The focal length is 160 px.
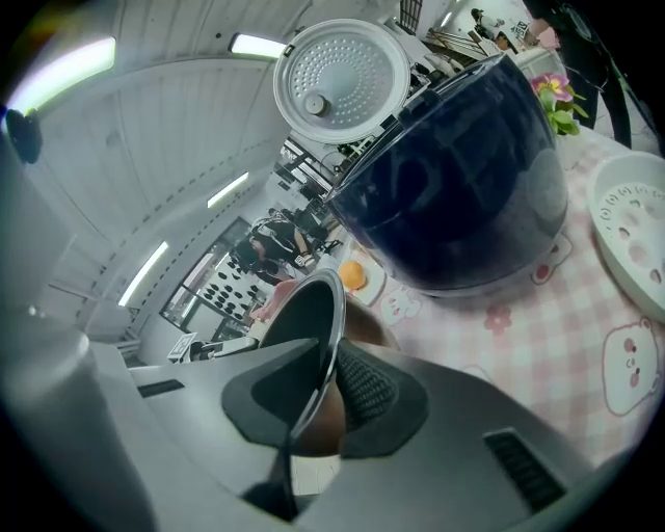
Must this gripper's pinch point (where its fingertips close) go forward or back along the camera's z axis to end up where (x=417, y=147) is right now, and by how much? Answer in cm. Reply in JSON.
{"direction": "back", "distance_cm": 3.6}

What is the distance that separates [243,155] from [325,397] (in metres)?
4.105

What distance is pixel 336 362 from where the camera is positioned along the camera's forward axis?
3.97 inches

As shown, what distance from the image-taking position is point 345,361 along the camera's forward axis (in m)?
0.094

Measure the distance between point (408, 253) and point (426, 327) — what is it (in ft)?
0.477

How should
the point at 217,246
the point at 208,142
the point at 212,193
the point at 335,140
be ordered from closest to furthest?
1. the point at 335,140
2. the point at 208,142
3. the point at 212,193
4. the point at 217,246

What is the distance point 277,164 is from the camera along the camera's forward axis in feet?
14.077

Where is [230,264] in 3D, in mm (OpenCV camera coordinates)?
(-2803, 21, 3876)

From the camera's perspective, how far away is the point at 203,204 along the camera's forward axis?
8.892 feet

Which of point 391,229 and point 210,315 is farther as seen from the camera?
point 210,315

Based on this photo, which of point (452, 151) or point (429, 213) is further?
point (429, 213)

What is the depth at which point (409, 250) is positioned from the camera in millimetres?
127

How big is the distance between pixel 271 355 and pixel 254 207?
16.701 ft

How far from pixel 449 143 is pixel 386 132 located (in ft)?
0.792

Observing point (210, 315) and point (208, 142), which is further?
point (210, 315)

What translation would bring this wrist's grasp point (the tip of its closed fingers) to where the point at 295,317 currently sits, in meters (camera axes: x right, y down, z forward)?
(-0.039, 0.015, 0.082)

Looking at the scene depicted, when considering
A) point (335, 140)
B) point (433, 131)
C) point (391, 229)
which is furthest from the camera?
point (335, 140)

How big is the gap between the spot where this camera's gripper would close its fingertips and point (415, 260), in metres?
0.103

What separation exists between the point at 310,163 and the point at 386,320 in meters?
5.223

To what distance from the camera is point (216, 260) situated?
3.699 metres

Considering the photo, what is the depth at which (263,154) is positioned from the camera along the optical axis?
133.33 inches

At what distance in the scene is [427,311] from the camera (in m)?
0.217

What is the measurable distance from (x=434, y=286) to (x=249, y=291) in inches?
178.07

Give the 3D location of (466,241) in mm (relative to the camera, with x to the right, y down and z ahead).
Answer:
(98, -16, 94)

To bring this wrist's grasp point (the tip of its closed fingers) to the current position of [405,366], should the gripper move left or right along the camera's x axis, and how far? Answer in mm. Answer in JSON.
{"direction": "right", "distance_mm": 45}

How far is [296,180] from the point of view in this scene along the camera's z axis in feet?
14.938

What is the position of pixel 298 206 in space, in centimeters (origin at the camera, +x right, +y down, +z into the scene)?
(-107.6, -185.4, 483.3)
